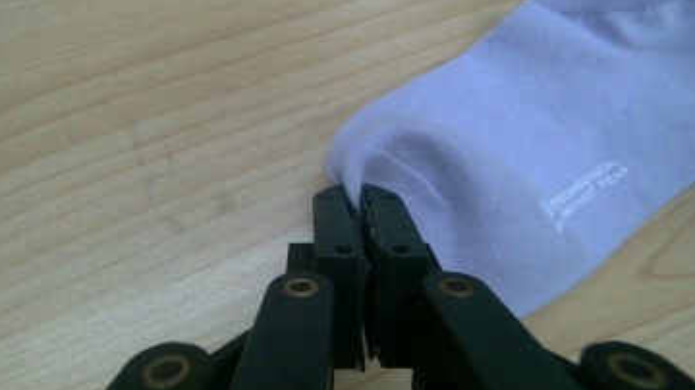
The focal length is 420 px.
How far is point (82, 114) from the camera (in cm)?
13.6
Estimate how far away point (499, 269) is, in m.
0.107
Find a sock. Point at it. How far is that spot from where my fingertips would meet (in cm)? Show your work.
Where the fingertips would meet: pixel (348, 204), depth ≈ 11.2 cm
Sock: pixel (539, 143), depth ≈ 13.2 cm
Forward = object depth − fingertip depth = 13.2 − 11.2 = 2.0 cm
Right of the fingertips ≈ 6.2 cm
Down from the fingertips ≈ -1.9 cm
Straight-line distance = √(forward² + right² + down²) = √(2.0² + 6.2² + (-1.9)²) = 6.8 cm
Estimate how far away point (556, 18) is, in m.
0.153
